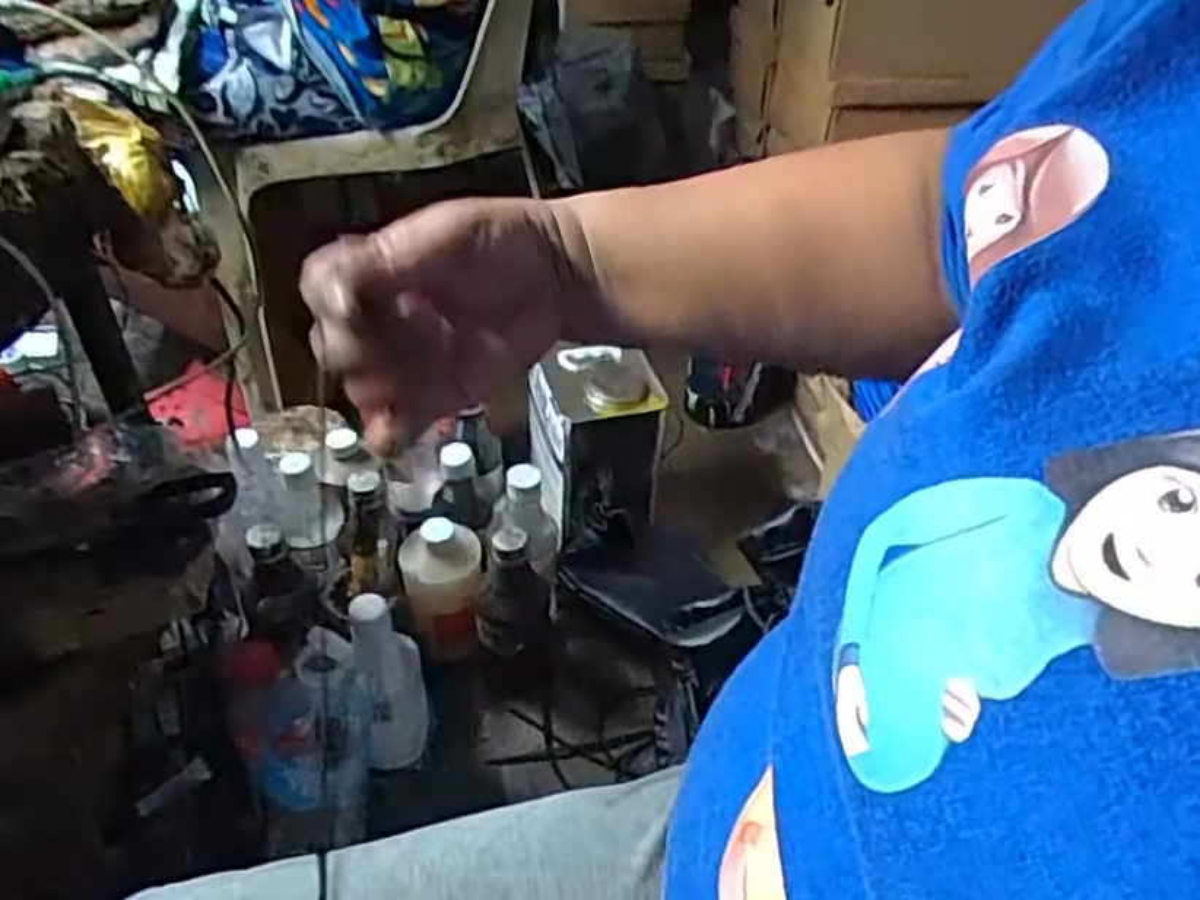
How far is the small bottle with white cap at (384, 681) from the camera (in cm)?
78.0
